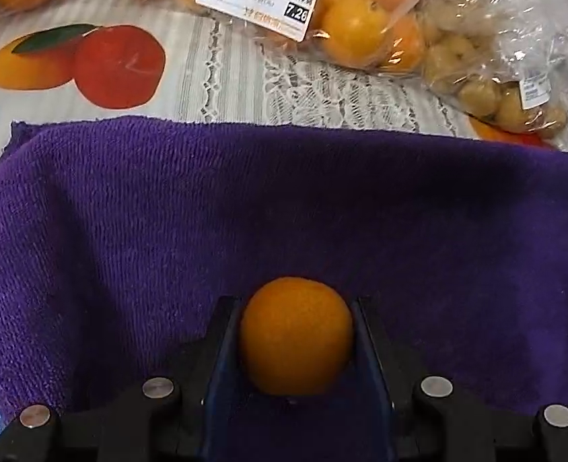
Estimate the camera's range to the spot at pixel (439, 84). 19.7 centimeters
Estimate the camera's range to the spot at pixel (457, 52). 18.8 centimeters
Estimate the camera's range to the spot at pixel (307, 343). 10.0 centimeters
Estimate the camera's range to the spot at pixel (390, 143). 13.5 centimeters
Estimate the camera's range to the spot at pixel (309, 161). 12.9 centimeters
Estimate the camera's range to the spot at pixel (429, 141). 14.2 centimeters
